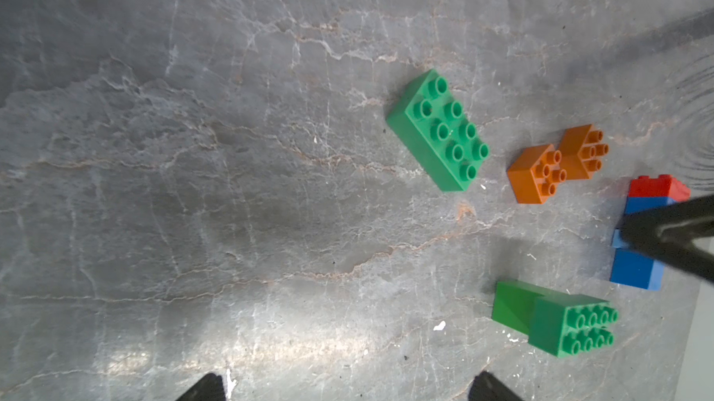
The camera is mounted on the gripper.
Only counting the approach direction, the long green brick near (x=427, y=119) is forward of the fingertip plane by 92 millimetres.
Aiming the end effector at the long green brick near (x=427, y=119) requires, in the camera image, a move up.
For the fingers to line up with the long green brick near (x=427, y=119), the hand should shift 45 millimetres right.
